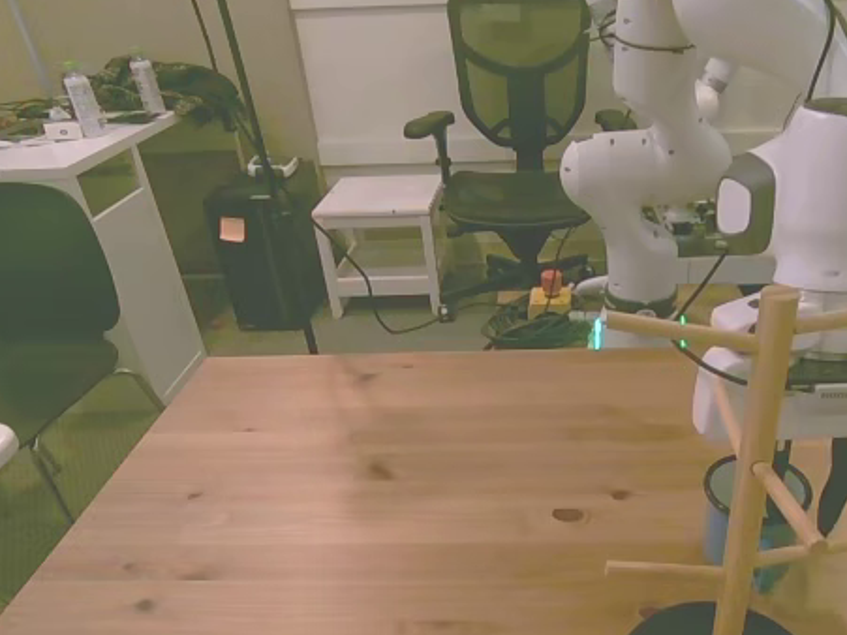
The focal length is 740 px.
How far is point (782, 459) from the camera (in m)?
0.605
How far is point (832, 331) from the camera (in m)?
0.540
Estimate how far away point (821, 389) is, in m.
0.580
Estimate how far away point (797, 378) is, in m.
0.579
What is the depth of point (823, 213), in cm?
52.0
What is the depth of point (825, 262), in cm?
53.1
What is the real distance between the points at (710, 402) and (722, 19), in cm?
36.2
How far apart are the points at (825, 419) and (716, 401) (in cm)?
9.3
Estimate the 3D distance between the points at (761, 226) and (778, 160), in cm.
5.0
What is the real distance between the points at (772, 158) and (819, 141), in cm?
6.3
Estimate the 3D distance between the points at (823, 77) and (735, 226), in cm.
19.4
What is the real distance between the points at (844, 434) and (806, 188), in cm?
20.3
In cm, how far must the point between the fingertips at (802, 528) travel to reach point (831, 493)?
4.2
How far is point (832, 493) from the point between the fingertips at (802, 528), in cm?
4.4
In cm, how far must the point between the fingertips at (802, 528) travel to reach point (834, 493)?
4.4
